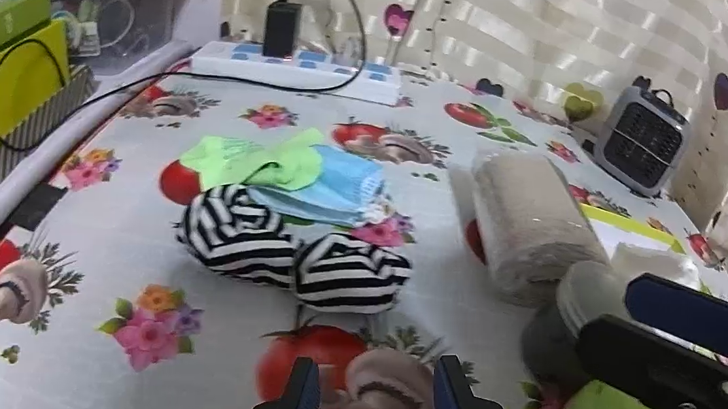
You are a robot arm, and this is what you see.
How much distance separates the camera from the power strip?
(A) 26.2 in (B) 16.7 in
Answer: B
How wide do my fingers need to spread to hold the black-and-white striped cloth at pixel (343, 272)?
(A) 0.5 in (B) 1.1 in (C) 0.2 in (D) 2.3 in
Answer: D
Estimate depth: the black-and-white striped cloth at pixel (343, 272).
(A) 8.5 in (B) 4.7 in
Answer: A
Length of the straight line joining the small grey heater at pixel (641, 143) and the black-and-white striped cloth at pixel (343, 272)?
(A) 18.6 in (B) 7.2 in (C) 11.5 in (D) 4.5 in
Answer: A
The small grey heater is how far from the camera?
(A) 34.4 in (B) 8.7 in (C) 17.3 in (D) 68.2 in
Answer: C
